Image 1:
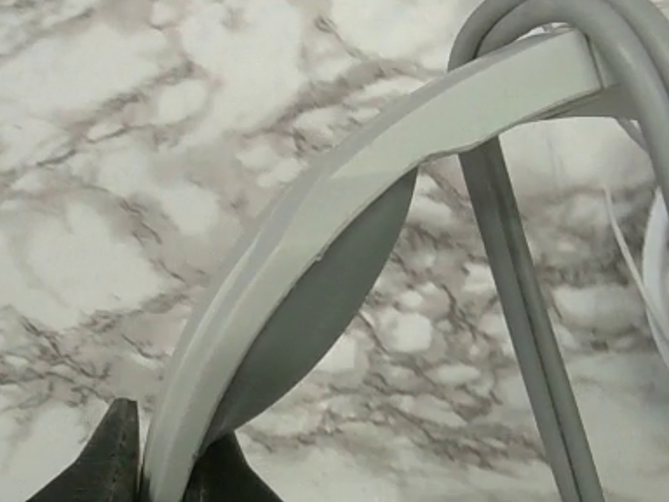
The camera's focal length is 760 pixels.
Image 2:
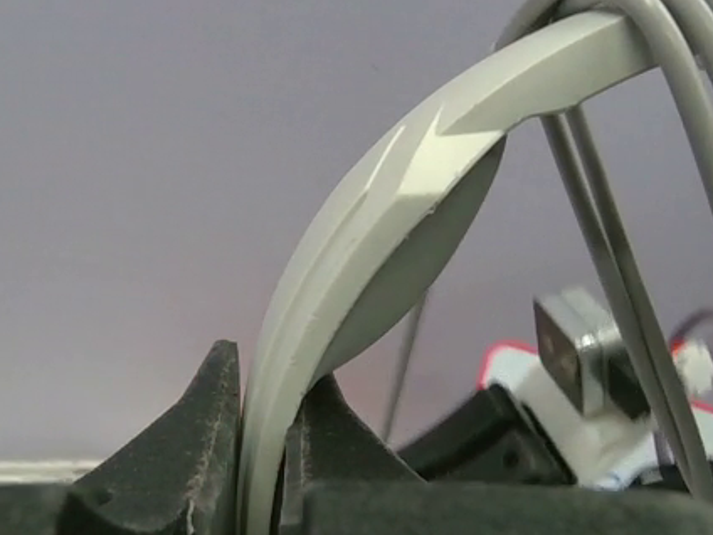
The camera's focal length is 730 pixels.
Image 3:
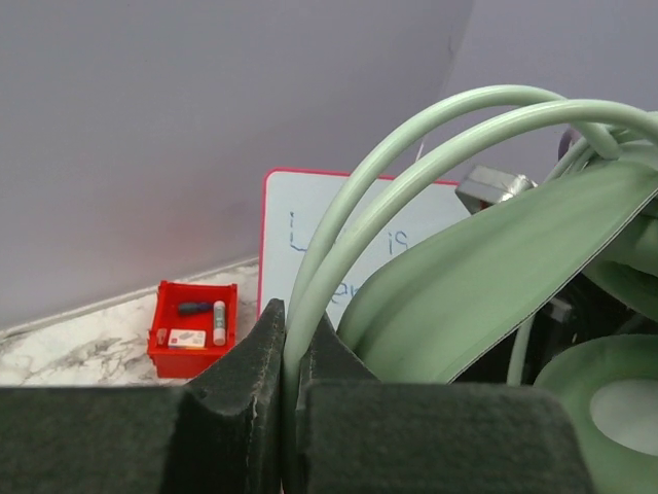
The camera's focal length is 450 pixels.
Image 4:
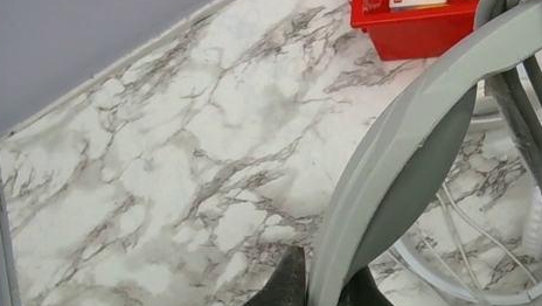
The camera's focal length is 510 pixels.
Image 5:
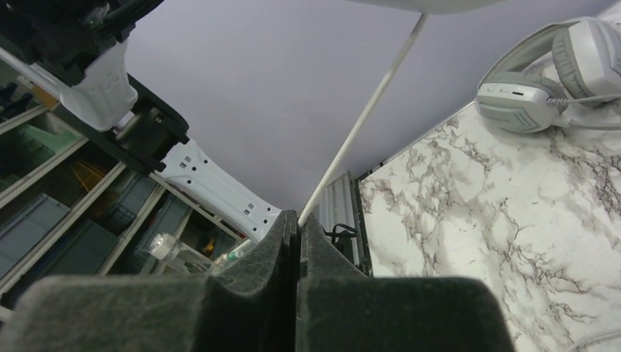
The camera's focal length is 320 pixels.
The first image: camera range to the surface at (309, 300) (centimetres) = 10.3
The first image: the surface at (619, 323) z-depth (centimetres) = 39.0
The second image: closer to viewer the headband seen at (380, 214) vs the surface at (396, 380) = headband seen at (380, 214)
